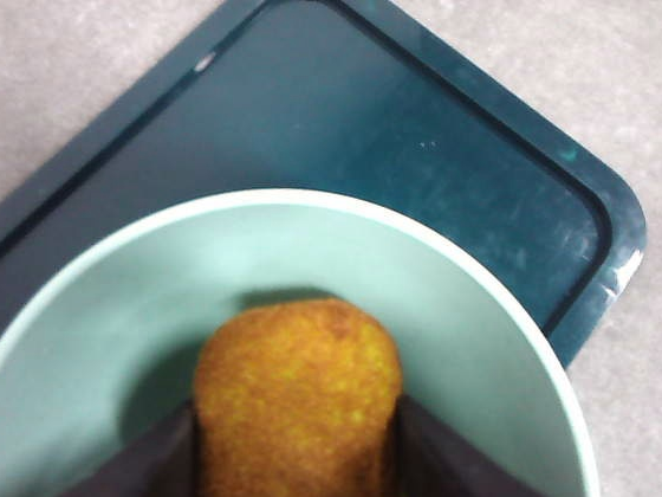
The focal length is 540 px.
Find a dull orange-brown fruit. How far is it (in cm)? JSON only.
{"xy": [298, 379], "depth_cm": 10.8}
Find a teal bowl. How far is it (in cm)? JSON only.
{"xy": [93, 361], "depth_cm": 13.0}
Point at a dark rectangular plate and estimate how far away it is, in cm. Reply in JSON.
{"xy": [332, 95], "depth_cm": 18.7}
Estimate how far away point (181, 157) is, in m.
0.178
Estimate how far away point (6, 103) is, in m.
0.181
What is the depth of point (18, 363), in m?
0.109
